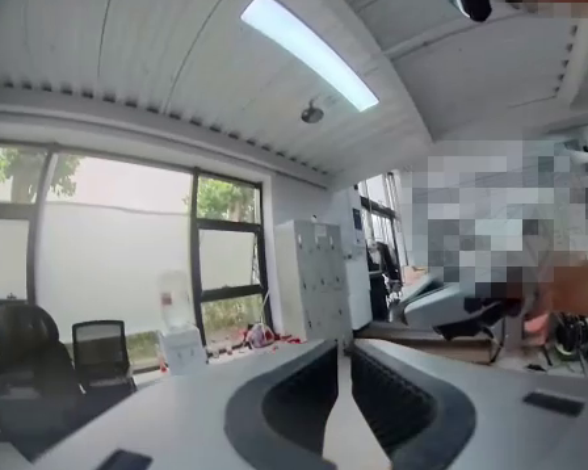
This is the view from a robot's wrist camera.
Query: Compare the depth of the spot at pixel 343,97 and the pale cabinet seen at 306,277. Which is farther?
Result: The pale cabinet seen at 306,277
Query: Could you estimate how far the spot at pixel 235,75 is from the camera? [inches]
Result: 59.0 in
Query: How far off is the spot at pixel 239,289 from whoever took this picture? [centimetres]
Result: 252.3 cm
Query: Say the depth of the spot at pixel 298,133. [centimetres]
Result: 235.4 cm
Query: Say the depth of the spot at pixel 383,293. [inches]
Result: 134.1 in
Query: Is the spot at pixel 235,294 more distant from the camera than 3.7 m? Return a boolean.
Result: False
